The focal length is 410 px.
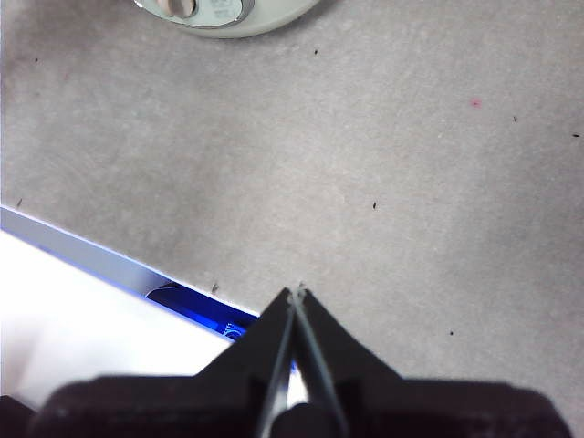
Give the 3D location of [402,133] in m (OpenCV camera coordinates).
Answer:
(0.096, -0.078, 0.381)

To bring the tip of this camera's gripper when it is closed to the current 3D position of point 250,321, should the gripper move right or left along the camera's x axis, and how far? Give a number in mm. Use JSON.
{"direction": "left", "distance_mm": 43}

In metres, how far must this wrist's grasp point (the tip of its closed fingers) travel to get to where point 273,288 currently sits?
0.24

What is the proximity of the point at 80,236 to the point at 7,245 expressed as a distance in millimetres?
76

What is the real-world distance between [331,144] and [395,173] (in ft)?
0.21

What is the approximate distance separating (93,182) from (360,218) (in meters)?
0.26

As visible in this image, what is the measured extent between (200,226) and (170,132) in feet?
0.33

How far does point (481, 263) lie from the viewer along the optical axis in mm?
349

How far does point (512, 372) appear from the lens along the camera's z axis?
1.080ft

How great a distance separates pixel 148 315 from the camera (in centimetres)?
37.3

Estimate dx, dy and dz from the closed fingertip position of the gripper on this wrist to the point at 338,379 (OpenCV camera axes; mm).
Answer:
(7, 4, -57)

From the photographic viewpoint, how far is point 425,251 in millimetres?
357

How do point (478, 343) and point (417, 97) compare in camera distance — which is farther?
point (417, 97)

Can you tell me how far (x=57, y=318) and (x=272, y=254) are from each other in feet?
0.68

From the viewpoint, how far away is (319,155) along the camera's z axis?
0.39 meters

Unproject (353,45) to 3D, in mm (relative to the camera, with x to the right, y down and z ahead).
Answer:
(53, -169, 405)

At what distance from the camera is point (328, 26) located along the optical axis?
1.351ft

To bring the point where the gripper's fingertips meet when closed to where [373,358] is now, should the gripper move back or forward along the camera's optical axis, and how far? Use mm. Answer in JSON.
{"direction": "back", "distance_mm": 46}

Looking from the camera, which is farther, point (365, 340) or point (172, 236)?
point (172, 236)

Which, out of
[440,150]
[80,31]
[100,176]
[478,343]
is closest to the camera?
[478,343]

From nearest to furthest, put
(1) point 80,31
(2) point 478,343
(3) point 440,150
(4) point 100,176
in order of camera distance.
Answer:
(2) point 478,343 < (3) point 440,150 < (4) point 100,176 < (1) point 80,31

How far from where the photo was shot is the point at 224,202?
15.27 inches

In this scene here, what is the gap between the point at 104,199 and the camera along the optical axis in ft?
1.32

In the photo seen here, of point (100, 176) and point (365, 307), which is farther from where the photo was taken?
point (100, 176)

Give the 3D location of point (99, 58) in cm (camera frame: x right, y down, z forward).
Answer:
(-21.0, -16.7, 43.4)

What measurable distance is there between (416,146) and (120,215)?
0.939 ft

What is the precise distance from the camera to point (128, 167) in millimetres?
407
